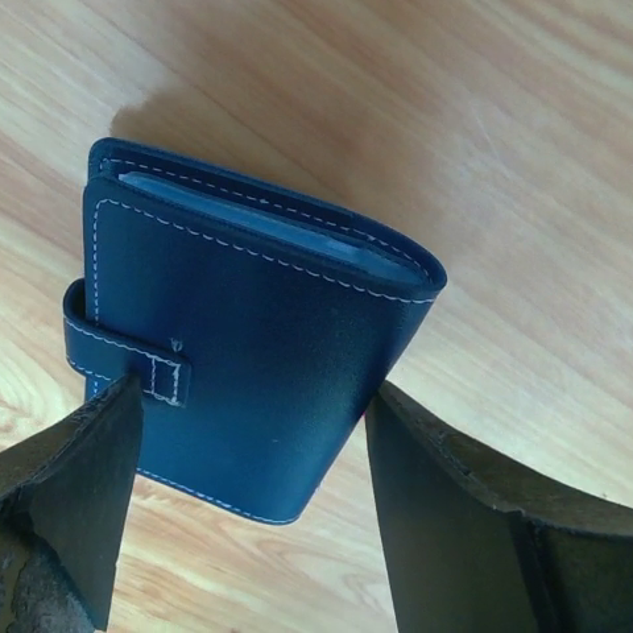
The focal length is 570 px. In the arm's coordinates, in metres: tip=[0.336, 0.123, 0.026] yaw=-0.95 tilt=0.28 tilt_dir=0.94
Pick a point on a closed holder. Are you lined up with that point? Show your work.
Closed holder: at (257, 290)
Spot straight below the gripper: (254, 389)
Gap right in the picture ≈ 0.001 m
Gap up in the picture ≈ 0.037 m
Picture right, in the arm's axes = (cos(yaw), sin(yaw)) = (cos(-0.95), sin(-0.95)) = (0.582, -0.813)
Picture up, in the arm's axes = (-sin(yaw), cos(yaw)) = (0.813, 0.582)
Move = gap right × picture right + gap up × picture up = 0.001 × (0.582, -0.813) + 0.037 × (0.813, 0.582) = (0.031, 0.021) m
Goal = tip + move = (0.336, 0.123) + (0.031, 0.021) = (0.367, 0.144) m
Length of the move = √(0.031² + 0.021²) = 0.037 m
Lined up (within 0.02 m)? 0.037 ≥ 0.02, so no
